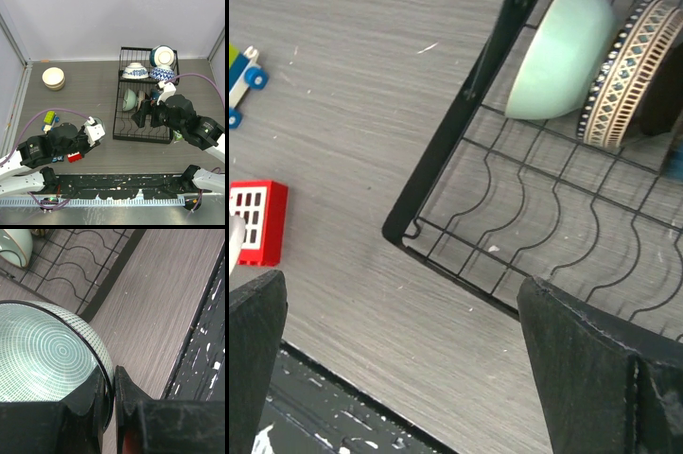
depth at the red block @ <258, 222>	0.450 m
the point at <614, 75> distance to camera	0.290 m
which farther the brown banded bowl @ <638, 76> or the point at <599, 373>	the brown banded bowl @ <638, 76>
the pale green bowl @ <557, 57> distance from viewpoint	0.300 m
